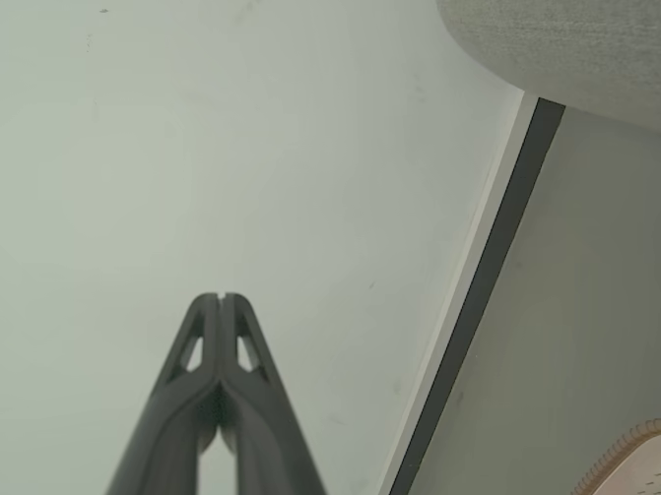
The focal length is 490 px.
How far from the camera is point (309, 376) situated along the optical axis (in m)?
0.819

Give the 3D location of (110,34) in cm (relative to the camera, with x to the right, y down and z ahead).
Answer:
(-25.4, -25.0, 53.0)

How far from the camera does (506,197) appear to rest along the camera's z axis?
749 millimetres

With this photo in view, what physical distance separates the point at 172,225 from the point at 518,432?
583mm

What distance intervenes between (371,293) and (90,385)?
1.587 ft

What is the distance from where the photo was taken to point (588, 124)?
26.77 inches

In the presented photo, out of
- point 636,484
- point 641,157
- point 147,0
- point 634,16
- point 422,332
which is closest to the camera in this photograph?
point 634,16

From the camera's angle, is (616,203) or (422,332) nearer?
(616,203)

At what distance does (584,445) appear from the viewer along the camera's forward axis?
0.639 meters

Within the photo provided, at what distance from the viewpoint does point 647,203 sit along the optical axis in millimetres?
598

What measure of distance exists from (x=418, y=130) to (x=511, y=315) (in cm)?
31.8

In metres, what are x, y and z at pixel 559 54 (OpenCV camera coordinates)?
(0.117, -0.101, 0.284)

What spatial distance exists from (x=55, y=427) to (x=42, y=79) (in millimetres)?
577

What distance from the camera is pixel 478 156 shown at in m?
0.722

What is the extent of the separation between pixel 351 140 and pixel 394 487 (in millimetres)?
712

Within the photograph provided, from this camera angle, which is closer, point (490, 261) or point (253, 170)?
point (253, 170)

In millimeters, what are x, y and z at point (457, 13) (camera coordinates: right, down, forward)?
(84, -160, 358)

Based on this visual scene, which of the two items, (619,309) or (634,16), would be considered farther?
(619,309)

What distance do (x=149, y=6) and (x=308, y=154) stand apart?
263 mm

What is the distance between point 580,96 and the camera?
31.2 cm

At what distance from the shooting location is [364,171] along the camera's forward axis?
68.5 centimetres

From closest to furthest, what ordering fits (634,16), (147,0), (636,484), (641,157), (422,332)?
(634,16) < (636,484) < (147,0) < (641,157) < (422,332)

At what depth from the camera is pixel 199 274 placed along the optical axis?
2.256ft
